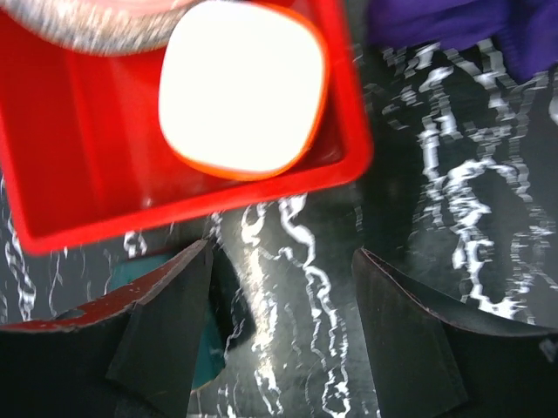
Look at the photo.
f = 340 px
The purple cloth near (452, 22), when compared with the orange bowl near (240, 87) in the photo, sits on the right.
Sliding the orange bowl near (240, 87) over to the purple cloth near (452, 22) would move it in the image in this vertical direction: up.
